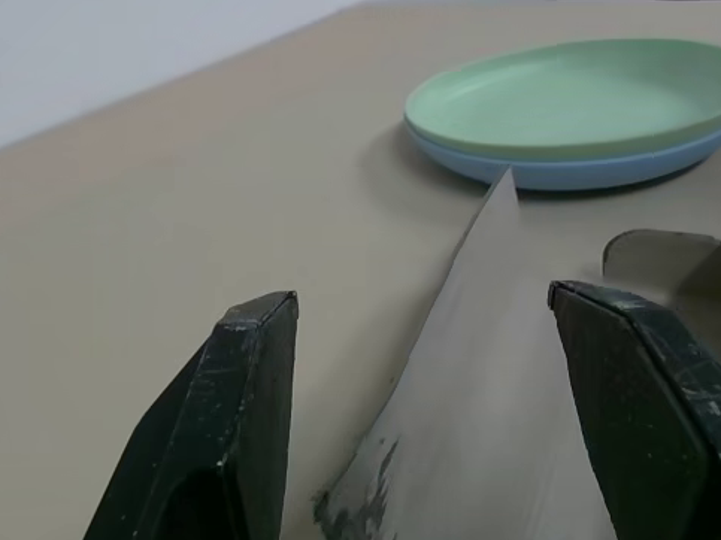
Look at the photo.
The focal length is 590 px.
farther from camera (the raised lid at (487, 375) vs the light blue plate at (590, 166)): the light blue plate
the point at (476, 427) vs the point at (705, 257) nearer: the point at (476, 427)
the point at (690, 261) camera range: 20.9 centimetres
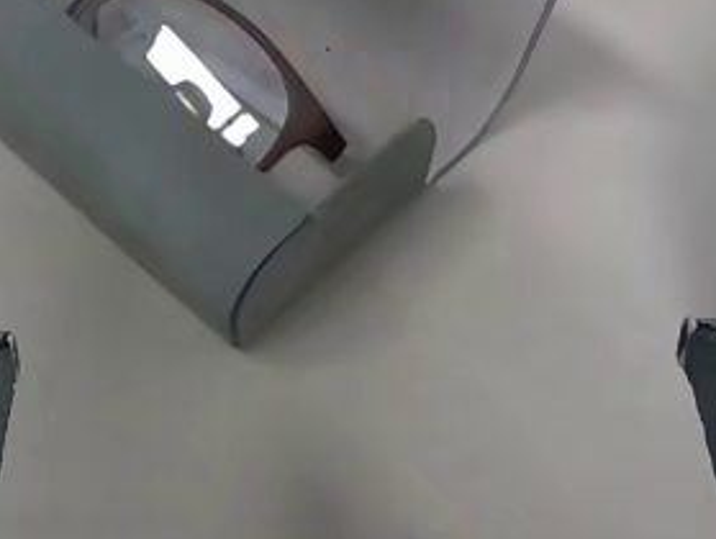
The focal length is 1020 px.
farther from camera (the point at (540, 160) vs the point at (311, 414)): the point at (540, 160)
the point at (447, 57) camera range: 18.4 centimetres
